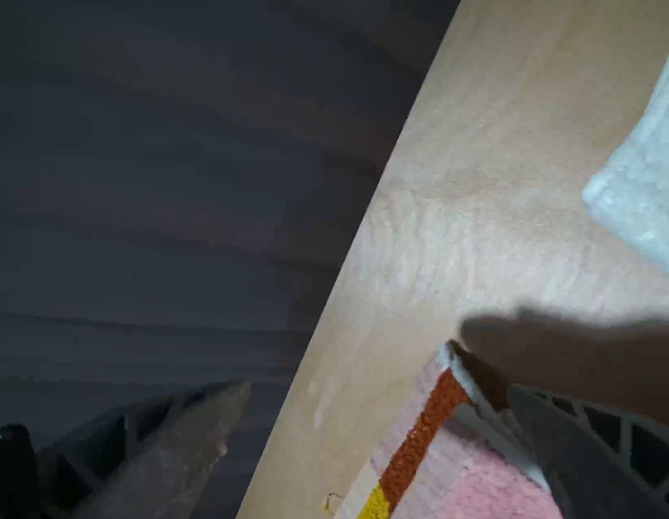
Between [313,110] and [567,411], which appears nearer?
[567,411]

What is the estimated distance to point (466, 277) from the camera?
18.3 centimetres

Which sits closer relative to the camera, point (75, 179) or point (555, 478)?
point (555, 478)

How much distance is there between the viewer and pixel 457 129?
0.200 m

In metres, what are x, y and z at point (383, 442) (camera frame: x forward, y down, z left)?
(0.213, 0.103, -0.026)

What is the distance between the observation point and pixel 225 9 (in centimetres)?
60.9

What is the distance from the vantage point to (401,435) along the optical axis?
19.9 cm

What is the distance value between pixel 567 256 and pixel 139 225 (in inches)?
29.37

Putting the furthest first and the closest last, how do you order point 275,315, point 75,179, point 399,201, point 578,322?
point 275,315 > point 75,179 > point 399,201 > point 578,322

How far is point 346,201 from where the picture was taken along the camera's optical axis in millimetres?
900

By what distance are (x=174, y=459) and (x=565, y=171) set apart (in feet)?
0.534

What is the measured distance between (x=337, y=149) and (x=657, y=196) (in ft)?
2.484

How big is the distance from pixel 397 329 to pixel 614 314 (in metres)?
0.116

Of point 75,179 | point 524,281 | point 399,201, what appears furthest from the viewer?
point 75,179

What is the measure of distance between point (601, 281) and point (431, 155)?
11.5 cm

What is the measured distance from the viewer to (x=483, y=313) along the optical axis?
172 millimetres

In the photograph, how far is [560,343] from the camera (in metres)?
0.140

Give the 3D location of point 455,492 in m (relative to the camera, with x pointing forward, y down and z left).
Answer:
(0.133, 0.085, -0.043)

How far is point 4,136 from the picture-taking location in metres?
0.566

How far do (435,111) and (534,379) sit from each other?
151 millimetres

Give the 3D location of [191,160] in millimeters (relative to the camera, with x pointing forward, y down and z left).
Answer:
(717, -177, 257)

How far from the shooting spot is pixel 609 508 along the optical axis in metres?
0.059

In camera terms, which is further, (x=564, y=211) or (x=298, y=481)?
(x=298, y=481)
